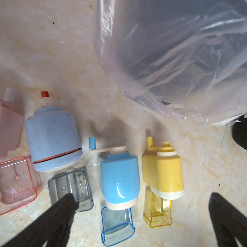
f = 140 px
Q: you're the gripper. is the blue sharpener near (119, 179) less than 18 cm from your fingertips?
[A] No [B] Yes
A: B
